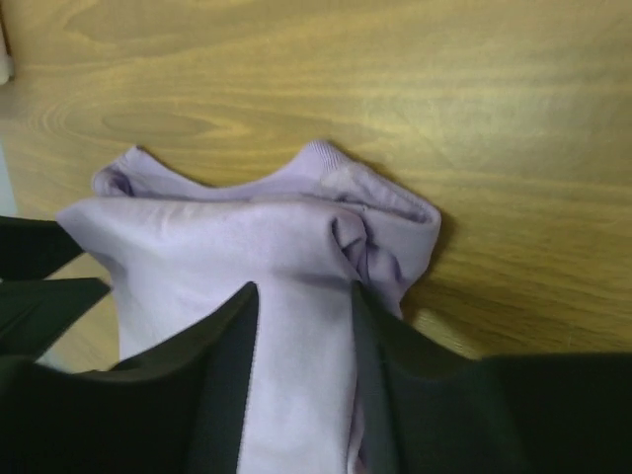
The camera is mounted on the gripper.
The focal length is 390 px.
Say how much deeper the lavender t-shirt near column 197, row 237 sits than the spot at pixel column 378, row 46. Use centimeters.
5.1 cm
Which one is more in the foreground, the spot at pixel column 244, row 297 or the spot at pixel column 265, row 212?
the spot at pixel column 244, row 297
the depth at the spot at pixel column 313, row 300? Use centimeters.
15.9 cm
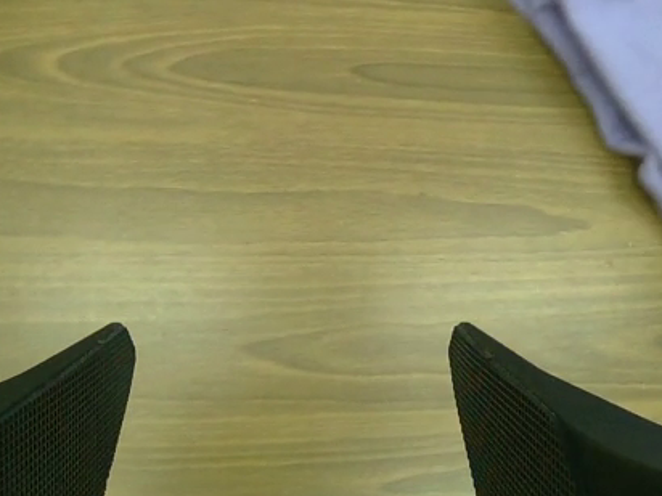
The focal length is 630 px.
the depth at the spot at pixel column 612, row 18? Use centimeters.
34.6 cm
